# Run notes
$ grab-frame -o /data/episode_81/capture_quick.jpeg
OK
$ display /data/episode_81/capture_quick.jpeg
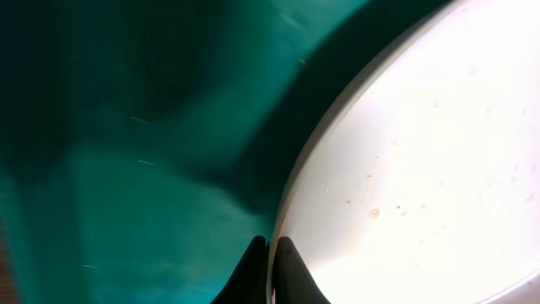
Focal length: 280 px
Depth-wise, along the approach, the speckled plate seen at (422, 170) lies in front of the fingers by 0.4 inches.
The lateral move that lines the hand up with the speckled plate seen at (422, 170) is 2.1 inches right.
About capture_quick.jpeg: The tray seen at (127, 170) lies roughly 2.1 inches from the fingertips.
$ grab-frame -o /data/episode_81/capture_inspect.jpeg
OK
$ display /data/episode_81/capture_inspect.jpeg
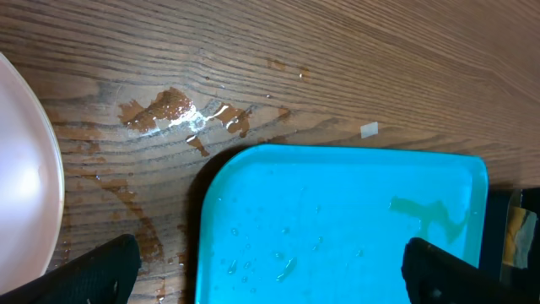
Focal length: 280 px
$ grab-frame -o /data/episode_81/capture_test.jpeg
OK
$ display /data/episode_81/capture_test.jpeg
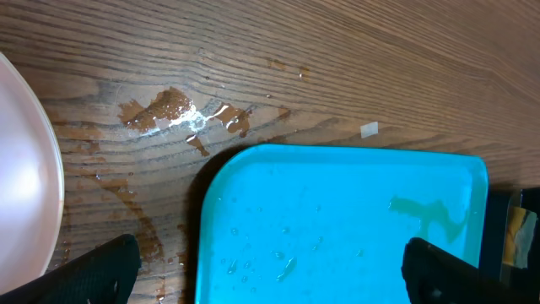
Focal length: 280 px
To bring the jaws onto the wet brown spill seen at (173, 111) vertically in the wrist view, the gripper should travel 0.7 inches up.
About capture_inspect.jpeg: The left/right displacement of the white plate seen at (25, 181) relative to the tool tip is 4.7 inches left.
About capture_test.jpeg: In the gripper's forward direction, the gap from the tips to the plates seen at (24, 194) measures 1.5 inches.
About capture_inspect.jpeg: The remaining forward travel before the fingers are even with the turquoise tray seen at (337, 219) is 5.3 inches.
